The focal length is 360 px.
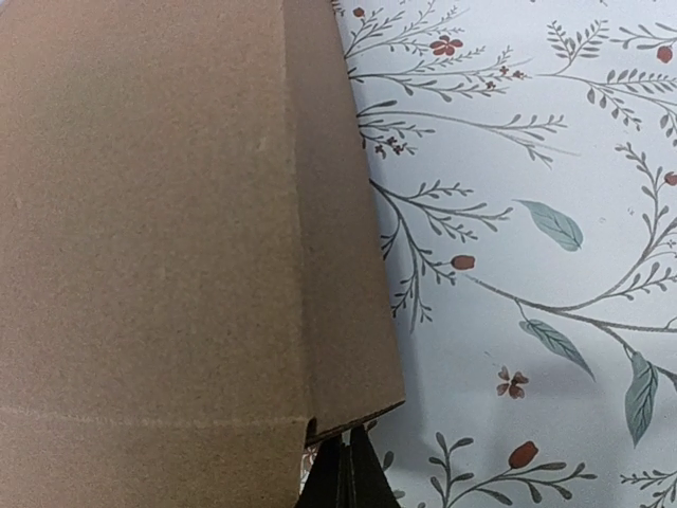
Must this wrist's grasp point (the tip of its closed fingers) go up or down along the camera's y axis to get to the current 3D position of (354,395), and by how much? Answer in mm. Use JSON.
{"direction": "up", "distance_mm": 17}

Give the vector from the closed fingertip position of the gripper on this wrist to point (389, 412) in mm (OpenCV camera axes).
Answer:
(17, 5, 28)

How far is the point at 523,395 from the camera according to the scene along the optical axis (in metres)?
0.101

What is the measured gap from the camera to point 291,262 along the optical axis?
0.075m

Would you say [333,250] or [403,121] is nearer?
[333,250]

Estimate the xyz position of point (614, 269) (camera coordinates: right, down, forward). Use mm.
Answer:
(90, 6, 95)

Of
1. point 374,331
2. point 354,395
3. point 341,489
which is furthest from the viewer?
point 374,331

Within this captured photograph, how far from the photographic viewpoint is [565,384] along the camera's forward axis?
95 mm

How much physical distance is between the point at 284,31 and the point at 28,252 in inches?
3.62

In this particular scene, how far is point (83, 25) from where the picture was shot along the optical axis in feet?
0.270

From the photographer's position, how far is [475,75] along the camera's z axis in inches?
5.20

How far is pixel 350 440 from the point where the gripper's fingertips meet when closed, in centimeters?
1.4

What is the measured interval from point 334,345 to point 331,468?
0.028 meters

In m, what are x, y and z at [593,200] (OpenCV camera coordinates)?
(0.087, -0.018, 0.102)

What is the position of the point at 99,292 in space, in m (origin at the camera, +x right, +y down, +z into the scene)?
(-0.051, 0.009, 0.065)

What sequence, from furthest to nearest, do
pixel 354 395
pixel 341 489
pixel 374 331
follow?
pixel 374 331 → pixel 354 395 → pixel 341 489

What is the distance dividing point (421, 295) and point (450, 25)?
127 mm

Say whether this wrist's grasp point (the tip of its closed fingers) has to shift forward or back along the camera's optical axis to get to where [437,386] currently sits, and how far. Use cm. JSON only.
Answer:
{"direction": "forward", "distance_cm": 2.2}

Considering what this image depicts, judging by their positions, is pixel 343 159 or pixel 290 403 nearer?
pixel 290 403

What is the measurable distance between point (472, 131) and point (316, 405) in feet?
0.370

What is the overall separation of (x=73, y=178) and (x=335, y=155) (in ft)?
0.246

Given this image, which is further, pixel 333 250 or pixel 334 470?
pixel 333 250

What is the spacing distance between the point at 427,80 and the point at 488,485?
16.0cm

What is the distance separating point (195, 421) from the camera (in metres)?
0.063

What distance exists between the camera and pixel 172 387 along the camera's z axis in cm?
6.4

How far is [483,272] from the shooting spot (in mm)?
116

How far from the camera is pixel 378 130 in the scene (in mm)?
148
